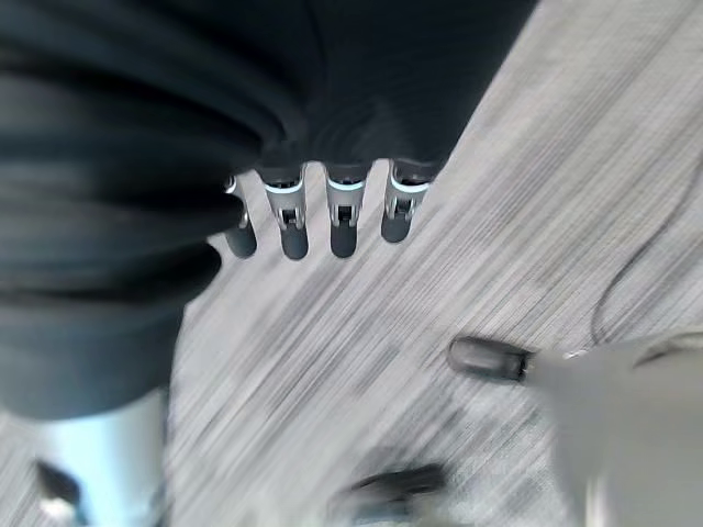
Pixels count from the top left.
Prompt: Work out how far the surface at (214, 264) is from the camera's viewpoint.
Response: Around 4.5 in

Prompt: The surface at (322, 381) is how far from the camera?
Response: Around 27.5 in

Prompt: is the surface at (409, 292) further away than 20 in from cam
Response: Yes

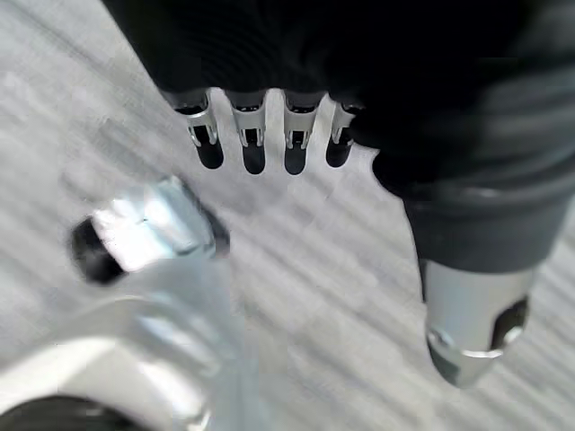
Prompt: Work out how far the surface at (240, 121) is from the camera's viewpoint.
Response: Around 6.6 in

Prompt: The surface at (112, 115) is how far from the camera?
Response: Around 19.8 in

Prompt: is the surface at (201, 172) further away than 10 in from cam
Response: Yes

